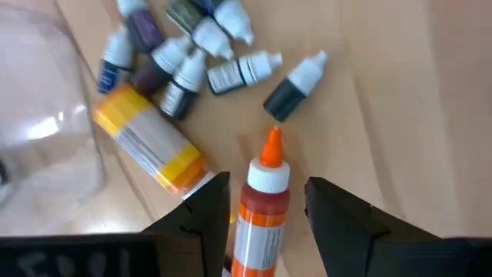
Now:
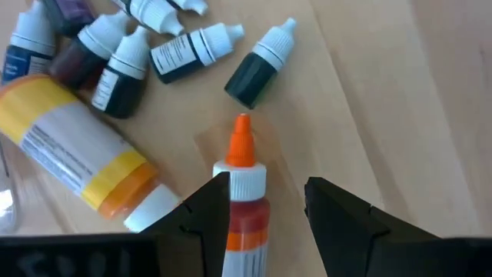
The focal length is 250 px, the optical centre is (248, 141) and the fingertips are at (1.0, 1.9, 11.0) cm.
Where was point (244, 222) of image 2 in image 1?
[270, 209]
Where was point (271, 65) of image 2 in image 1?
[301, 92]
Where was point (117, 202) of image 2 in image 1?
[180, 184]
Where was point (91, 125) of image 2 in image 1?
[163, 128]
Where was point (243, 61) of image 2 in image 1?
[279, 86]
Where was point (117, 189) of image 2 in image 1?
[180, 176]
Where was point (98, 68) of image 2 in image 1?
[166, 81]
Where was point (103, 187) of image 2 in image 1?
[171, 173]
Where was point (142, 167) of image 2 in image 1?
[197, 160]
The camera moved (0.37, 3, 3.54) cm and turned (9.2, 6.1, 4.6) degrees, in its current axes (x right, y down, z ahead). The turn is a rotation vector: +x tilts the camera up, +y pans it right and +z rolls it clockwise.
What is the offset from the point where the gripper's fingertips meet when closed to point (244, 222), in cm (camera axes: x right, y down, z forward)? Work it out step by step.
In image 1: (270, 209)
Lens distortion: small
With the camera's turn undone = (270, 209) rotated by (-9.2, -6.1, -4.6) degrees = (251, 253)
Shift in y = 253 - 222 = 31 px
Pixels from centre = 253 - 141 = 112 px
Depth = (focal length * move down - pixels from centre * move ahead) / shift = (250 * 3 - 112 * 3.54) / 31 = (750 - 396.48) / 31 = 353.52 / 31 = 11.4 cm
Right of the camera = (x - centre x) * depth / focal length = (244 - 248) * 11.4 / 250 = -0.2 cm
Down from the camera = (y - centre y) * depth / focal length = (222 - 141) * 11.4 / 250 = 3.7 cm
Offset = (right, down, depth) - fingertips = (-0.2, 3.7, 11.4) - (1.0, 1.9, 11.0) = (-1.2, 1.8, 0.4) cm
Between the fingers? no
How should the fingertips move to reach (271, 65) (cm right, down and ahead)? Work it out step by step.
In image 1: (301, 92)
Lens distortion: small
With the camera's turn undone = (301, 92) rotated by (-9.2, -6.1, -4.6) degrees = (271, 130)
Shift in y = 130 - 65 = 65 px
Pixels from centre = 130 - 141 = -11 px
Depth = (focal length * move down - pixels from centre * move ahead) / shift = (250 * 3 - (-11) * 3.54) / 65 = (750 - (-38.94)) / 65 = 788.94 / 65 = 12.1 cm
Right of the camera = (x - centre x) * depth / focal length = (271 - 248) * 12.1 / 250 = 1.1 cm
Down from the camera = (y - centre y) * depth / focal length = (65 - 141) * 12.1 / 250 = -3.7 cm
Offset = (right, down, depth) - fingertips = (1.1, -3.7, 12.1) - (1.0, 1.9, 11.0) = (0.1, -5.6, 1.1) cm
Between the fingers? no
